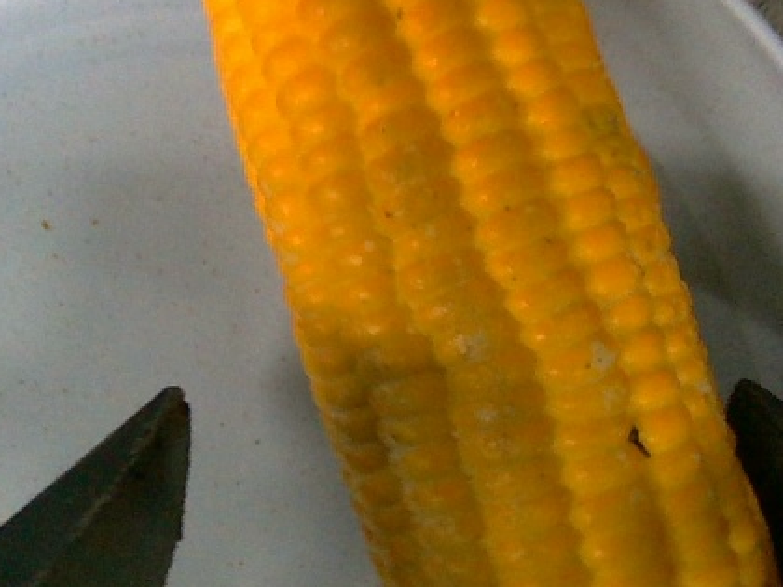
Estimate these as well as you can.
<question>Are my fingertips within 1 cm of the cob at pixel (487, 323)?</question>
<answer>no</answer>
